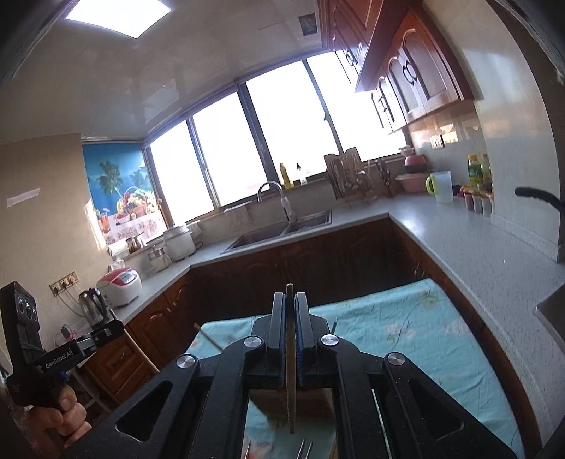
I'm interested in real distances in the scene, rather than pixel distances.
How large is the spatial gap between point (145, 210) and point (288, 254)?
168.3 cm

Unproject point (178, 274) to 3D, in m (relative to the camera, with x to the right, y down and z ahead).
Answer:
(-0.770, 0.227, 1.391)

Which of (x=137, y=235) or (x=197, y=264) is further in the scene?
(x=137, y=235)

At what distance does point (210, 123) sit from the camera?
6.152 feet

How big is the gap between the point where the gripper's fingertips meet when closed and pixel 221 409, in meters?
0.088

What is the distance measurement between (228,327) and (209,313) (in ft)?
3.453

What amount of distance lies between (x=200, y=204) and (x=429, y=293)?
2.182 m

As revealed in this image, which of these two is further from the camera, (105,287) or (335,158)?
(335,158)

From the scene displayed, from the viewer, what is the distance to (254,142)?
185.8 centimetres

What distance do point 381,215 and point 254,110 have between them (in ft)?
4.934

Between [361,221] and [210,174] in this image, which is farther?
[210,174]

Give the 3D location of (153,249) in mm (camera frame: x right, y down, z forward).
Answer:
(-1194, 60, 1681)

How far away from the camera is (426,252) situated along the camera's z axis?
0.632m

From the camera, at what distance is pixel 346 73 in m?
1.288

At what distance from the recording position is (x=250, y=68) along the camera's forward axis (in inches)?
60.32

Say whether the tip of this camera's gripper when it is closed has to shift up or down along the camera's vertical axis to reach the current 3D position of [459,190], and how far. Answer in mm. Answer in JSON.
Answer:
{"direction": "up", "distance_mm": 336}

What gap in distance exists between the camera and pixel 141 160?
76.93 inches

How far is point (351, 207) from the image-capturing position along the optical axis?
1.531 metres

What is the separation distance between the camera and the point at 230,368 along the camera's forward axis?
61 millimetres

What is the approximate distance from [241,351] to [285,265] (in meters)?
1.302

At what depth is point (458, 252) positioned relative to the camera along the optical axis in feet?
1.650

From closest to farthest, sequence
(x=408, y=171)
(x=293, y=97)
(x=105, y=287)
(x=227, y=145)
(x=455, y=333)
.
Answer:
1. (x=455, y=333)
2. (x=105, y=287)
3. (x=408, y=171)
4. (x=293, y=97)
5. (x=227, y=145)

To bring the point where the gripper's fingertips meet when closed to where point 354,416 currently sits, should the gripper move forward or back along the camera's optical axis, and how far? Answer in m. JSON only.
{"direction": "back", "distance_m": 0.088}

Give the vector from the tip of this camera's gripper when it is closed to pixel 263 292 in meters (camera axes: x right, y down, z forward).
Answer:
(-0.160, 0.306, 1.335)

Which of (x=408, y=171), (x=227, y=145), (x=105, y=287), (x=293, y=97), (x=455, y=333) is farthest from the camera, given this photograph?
(x=227, y=145)

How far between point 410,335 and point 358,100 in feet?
6.220

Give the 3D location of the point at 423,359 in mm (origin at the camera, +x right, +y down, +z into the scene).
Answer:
(263, 227, 315)
